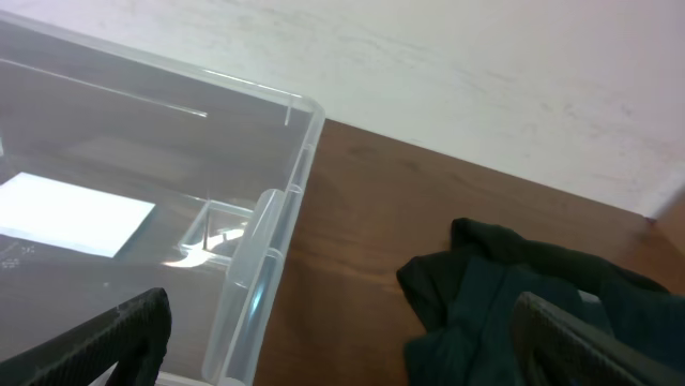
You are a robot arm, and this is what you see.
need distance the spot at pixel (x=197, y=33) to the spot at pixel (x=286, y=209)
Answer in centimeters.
48.5 centimeters.
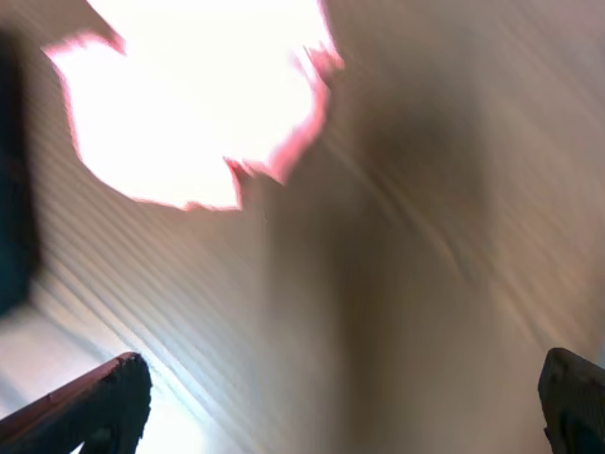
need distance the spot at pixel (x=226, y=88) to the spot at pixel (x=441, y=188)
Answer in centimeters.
16.7 centimeters.
